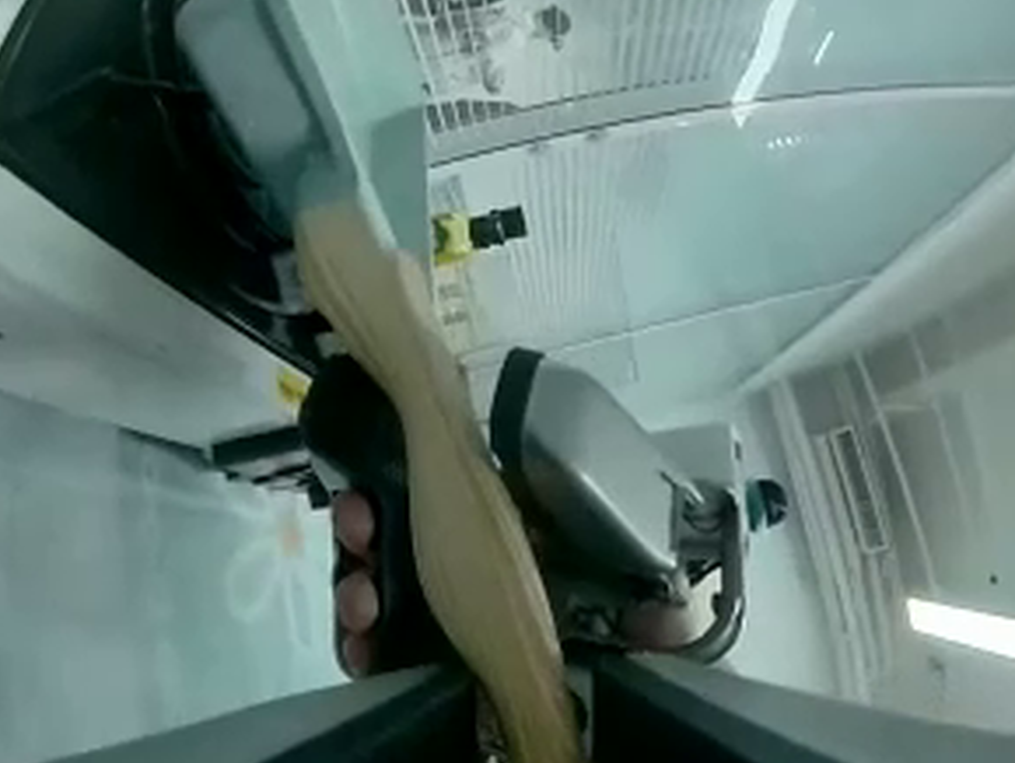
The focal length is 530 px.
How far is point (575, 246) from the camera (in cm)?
116.9
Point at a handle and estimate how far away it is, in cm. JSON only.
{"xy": [477, 568], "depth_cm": 9.6}
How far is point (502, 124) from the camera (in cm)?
73.8
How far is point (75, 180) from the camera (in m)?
0.095
